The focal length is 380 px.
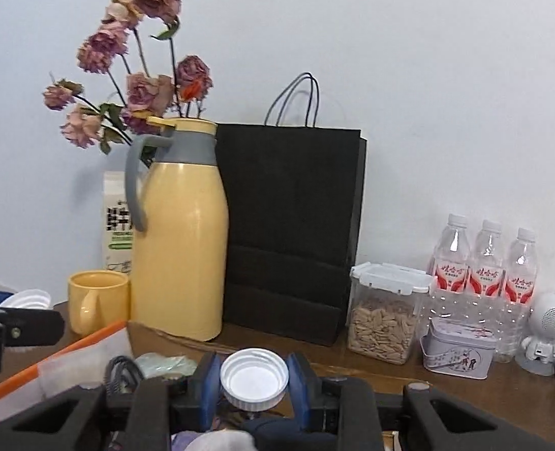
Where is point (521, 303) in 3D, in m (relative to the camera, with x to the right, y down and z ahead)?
(0.404, 0.115, 0.520)

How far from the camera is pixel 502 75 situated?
1.819 feet

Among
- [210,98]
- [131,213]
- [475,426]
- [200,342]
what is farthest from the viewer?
[210,98]

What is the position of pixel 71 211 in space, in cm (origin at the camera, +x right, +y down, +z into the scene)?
(-52.7, -4.8, 87.5)

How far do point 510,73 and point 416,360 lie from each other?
1.732ft

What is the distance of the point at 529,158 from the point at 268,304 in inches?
20.67

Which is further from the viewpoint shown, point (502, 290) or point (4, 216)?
point (4, 216)

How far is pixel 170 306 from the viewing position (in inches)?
19.64

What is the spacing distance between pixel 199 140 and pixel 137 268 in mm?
199

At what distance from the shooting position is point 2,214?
0.987m

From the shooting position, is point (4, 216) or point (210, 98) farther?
point (4, 216)

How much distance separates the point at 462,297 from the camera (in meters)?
0.558

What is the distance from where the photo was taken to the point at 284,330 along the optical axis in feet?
1.921

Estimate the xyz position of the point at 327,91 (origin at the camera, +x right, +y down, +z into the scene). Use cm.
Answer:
(9.1, -24.4, 65.3)

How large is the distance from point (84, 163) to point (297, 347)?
68.7 centimetres

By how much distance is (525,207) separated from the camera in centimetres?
55.9

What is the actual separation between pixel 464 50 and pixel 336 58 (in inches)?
9.41

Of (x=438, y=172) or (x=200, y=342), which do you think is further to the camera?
(x=438, y=172)

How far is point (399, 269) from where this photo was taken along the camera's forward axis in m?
0.581

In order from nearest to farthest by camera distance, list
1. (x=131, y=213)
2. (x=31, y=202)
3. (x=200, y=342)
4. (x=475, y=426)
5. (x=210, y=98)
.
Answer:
(x=475, y=426) < (x=200, y=342) < (x=131, y=213) < (x=210, y=98) < (x=31, y=202)

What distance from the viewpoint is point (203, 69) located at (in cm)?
53.8

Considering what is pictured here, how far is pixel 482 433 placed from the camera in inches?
2.31

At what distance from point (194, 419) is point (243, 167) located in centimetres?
54.1
